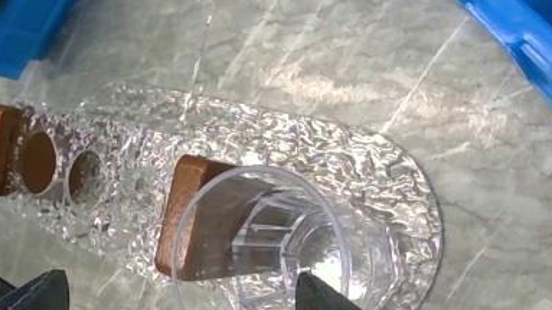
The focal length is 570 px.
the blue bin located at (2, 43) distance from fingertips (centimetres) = 35.5
